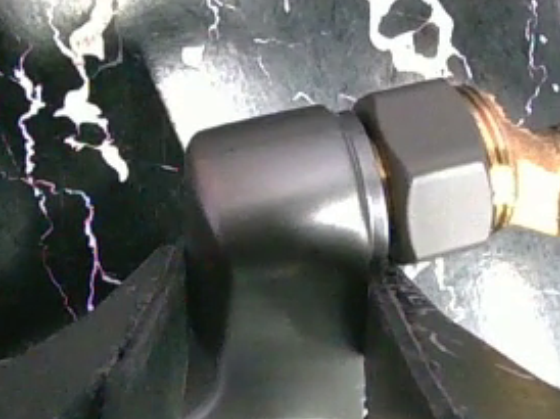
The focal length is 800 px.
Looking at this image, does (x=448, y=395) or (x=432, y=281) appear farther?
(x=432, y=281)

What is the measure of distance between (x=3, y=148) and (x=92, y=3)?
0.041 metres

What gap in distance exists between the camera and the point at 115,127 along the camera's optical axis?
19.8 centimetres

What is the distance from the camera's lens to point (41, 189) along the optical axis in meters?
0.196

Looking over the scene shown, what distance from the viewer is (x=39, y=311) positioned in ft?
0.676

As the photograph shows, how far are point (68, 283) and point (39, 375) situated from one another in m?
0.123

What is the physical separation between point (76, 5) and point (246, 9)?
4.3 cm

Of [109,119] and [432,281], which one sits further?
[432,281]

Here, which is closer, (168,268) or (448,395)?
(448,395)

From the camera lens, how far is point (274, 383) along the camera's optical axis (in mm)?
142

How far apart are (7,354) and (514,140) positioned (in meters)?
0.142

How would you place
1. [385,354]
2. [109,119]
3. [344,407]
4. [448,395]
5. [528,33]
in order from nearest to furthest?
[448,395] → [385,354] → [344,407] → [109,119] → [528,33]

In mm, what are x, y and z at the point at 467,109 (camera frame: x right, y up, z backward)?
(30, 16, -125)

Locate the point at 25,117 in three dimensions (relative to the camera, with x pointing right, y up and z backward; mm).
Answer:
(-60, 22, -189)

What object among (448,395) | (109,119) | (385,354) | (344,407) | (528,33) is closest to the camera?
(448,395)

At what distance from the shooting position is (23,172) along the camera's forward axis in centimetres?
19.3

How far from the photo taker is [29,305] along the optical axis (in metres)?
0.205

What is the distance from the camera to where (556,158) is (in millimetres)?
130

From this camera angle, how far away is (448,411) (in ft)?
0.252

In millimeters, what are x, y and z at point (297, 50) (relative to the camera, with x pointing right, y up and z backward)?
(5, 43, -211)

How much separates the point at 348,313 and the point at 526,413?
2.40 inches

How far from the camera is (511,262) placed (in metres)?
0.266
